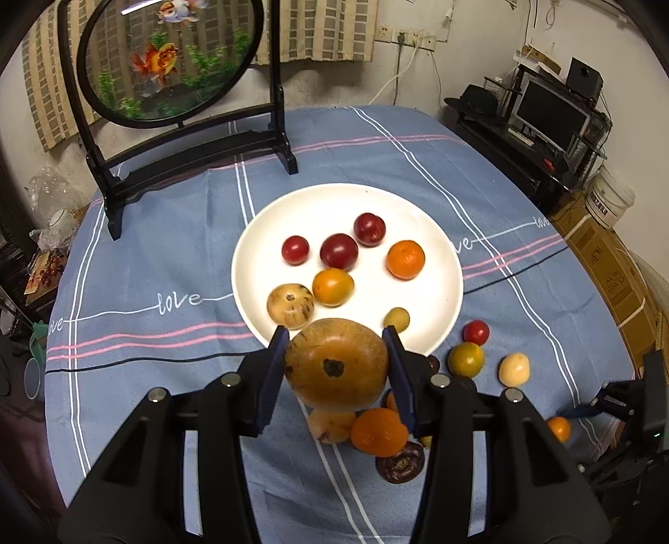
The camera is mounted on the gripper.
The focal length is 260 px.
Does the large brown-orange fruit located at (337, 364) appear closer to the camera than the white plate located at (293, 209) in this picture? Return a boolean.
True
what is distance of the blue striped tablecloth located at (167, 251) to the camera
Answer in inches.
11.8 inches
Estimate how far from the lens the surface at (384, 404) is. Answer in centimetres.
21.4 centimetres
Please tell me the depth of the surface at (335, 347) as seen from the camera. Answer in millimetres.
98 millimetres
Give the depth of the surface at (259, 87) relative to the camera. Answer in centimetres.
83.1 centimetres
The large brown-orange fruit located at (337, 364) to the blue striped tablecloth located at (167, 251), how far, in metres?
0.312 metres
